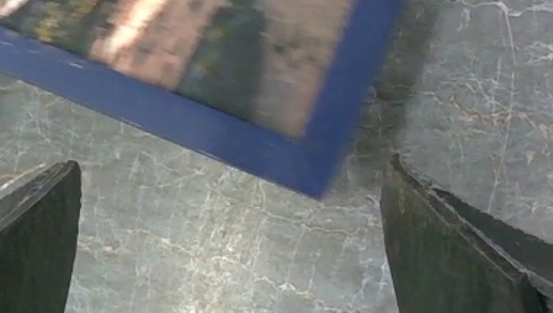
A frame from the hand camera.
Operator: Say which is nearer to the lens: the surface at (41, 232) or the surface at (195, 77). Return JSON.
Robot: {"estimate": "surface at (41, 232)"}
Operator: depth from camera for the surface at (90, 54)
Use mm. A rough figure will do. Return JSON.
Robot: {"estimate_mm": 296}
Operator: In this picture, how far from the camera is the surface at (284, 259)? Use mm. A rough figure will do. Return JSON.
Robot: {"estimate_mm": 317}
Operator: Between the surface at (284, 259) and the surface at (90, 54), how far is it? Use mm. A rough figure will do. Return JSON.
Robot: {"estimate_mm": 138}
Operator: In this picture, how far from the camera is the surface at (210, 205)? Use mm. A rough figure will do. Return JSON.
Robot: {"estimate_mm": 330}
Operator: Estimate depth: the surface at (466, 61). Use mm. A rough figure will do. Return JSON.
Robot: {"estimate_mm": 305}
Operator: distance from camera to the surface at (207, 310)? Use mm. A rough figure will do. Return JSON.
Robot: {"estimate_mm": 324}
